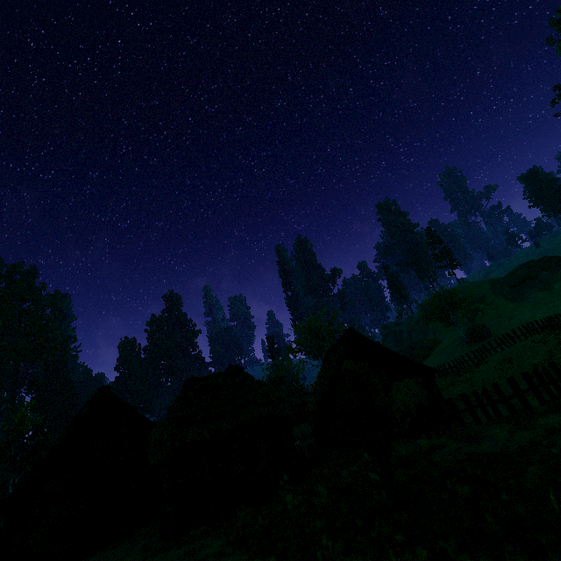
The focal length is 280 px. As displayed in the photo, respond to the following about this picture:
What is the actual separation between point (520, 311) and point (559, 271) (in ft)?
36.7

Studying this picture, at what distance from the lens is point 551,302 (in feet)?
148

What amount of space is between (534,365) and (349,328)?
553 inches

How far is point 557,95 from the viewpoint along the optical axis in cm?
4478

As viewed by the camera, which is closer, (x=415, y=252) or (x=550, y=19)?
(x=550, y=19)

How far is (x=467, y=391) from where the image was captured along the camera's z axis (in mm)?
26344

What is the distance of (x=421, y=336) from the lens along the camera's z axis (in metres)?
67.4

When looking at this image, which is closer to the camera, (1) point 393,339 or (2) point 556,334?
(2) point 556,334

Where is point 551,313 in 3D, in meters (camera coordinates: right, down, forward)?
(39.05, 4.73, 40.38)

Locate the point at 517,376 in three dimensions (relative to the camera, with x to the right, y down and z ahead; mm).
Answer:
(18689, 7566, 22109)

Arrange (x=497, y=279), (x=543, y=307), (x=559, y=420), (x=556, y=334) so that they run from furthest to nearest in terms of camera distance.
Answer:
(x=497, y=279), (x=543, y=307), (x=556, y=334), (x=559, y=420)

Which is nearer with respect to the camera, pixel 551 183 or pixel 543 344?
pixel 543 344

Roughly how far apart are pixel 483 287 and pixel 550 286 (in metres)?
11.0

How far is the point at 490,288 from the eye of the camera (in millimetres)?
57125

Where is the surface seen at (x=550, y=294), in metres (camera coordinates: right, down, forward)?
(45.28, 2.43, 47.12)

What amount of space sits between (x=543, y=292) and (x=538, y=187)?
41.9 meters

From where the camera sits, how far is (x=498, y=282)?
5609 cm

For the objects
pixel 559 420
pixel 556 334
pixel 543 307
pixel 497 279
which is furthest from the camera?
pixel 497 279

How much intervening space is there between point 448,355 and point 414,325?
2375 cm

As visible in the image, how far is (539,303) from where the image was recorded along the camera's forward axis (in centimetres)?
4641

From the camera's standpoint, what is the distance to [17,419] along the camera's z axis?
37.3 metres

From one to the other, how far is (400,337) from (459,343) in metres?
25.1

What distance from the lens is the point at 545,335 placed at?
21812 millimetres
